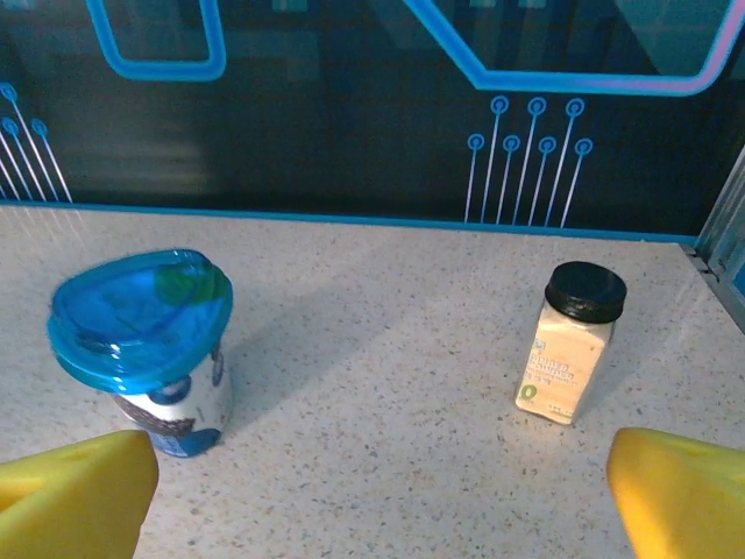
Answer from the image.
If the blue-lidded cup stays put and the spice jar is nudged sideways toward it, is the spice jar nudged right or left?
Left.

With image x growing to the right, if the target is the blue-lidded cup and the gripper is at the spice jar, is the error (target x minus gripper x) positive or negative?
Negative.

